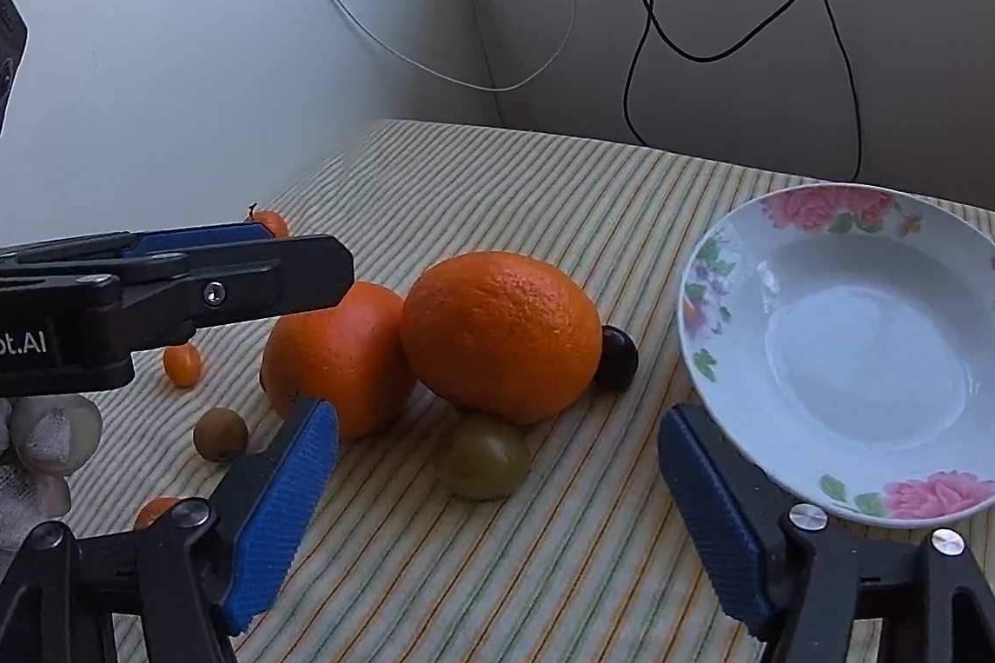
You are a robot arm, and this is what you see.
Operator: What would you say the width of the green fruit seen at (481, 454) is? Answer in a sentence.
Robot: Edge to edge, the green fruit seen at (481, 454) spans 1.3 inches.
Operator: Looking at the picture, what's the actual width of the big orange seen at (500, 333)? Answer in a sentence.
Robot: The width of the big orange seen at (500, 333) is 2.8 inches.
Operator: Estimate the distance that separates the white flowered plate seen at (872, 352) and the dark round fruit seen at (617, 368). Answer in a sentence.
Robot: The white flowered plate seen at (872, 352) and the dark round fruit seen at (617, 368) are 4.5 inches apart.
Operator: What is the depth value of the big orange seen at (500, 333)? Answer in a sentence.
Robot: In this image, the depth of the big orange seen at (500, 333) is roughly 6.7 inches.
